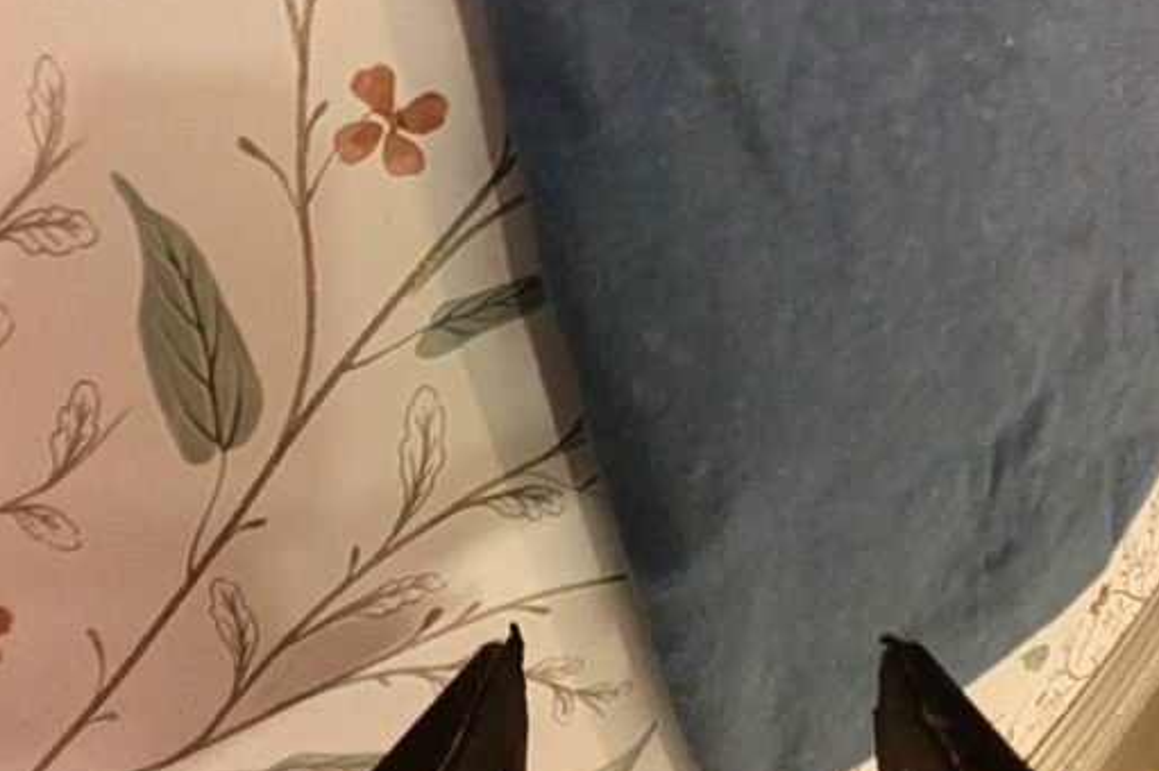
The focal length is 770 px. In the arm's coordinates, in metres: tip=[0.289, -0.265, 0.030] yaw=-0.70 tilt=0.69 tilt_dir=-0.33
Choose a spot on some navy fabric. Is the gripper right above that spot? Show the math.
Navy fabric: pixel (874, 37)
Where the gripper would land: (585, 578)
Offset right in the image: about 0.055 m
Offset up in the image: about 0.085 m
Image right, in the arm's axes = (cos(yaw), sin(yaw)) = (cos(-0.70), sin(-0.70)) = (0.765, -0.644)
Image up, in the arm's axes = (-sin(yaw), cos(yaw)) = (0.644, 0.765)
Move = offset right * image right + offset up * image up = 0.055 * (0.765, -0.644) + 0.085 * (0.644, 0.765) = (0.097, 0.030) m
New position = tip + move = (0.289, -0.265) + (0.097, 0.030) = (0.386, -0.235) m
Length of the move = sqrt(0.097^2 + 0.030^2) = 0.102 m
Lined up (within 0.02 m)? 0.102 >= 0.02, so no
